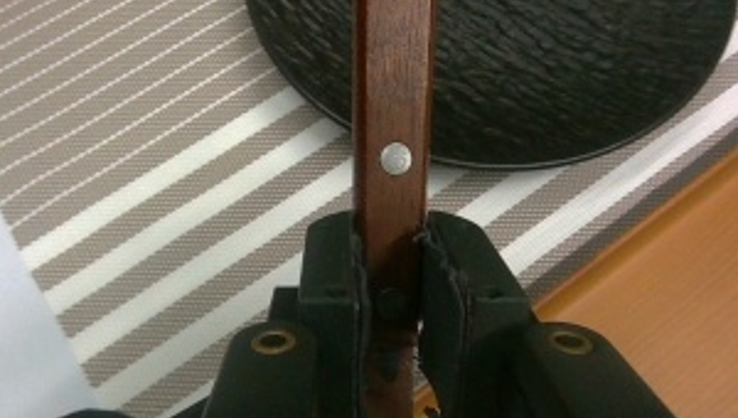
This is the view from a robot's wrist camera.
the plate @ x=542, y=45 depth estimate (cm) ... 23.8
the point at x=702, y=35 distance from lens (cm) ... 22.6
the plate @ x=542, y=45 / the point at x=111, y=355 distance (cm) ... 21.8
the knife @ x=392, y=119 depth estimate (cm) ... 8.7
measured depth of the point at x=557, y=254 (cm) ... 21.1
